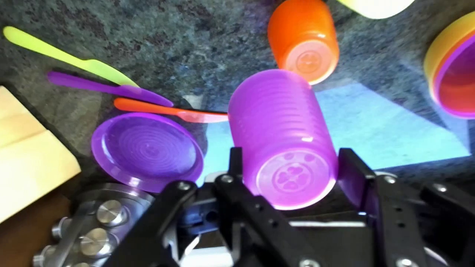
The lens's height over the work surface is 328 mm.
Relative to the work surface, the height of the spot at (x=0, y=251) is 161 mm.
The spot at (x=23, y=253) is 152 mm above the work surface.
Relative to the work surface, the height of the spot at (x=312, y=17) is 53 mm.
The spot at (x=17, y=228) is 122 mm above the work surface.
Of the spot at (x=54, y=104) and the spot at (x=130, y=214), the spot at (x=130, y=214) is higher.
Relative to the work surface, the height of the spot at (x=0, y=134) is 58 mm.
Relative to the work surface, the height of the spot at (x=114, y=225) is 87 mm.
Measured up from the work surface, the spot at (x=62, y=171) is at 39 mm.
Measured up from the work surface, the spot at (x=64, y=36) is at 0 mm.
